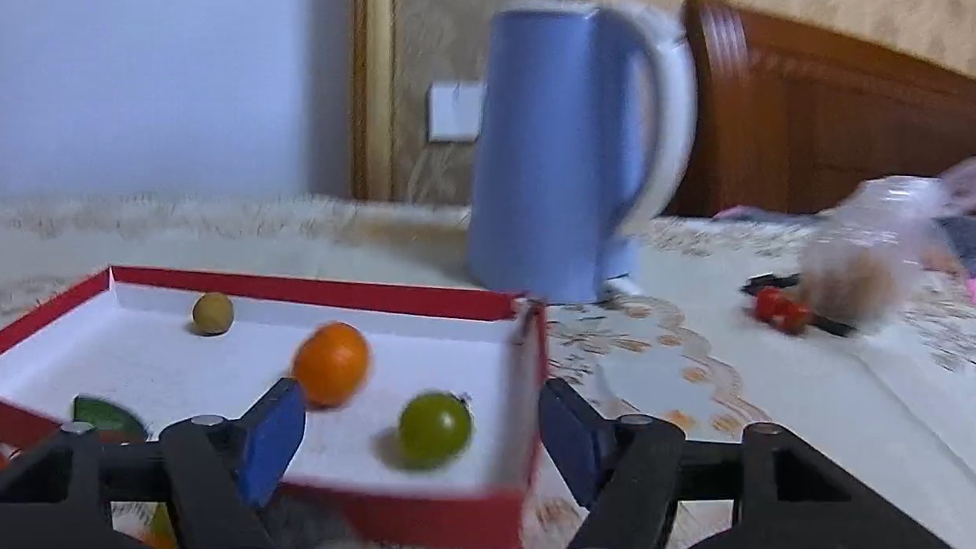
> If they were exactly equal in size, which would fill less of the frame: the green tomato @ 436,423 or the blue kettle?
The blue kettle
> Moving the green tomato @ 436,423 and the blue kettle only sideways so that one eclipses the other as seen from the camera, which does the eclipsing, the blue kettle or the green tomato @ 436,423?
The green tomato
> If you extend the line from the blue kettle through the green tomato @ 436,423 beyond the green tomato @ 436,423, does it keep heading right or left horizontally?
Left
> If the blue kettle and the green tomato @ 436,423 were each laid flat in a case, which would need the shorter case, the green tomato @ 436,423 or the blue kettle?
The green tomato
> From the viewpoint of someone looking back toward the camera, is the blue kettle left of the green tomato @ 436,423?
Yes
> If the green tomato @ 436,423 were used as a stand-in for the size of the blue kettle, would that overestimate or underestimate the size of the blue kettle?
Underestimate
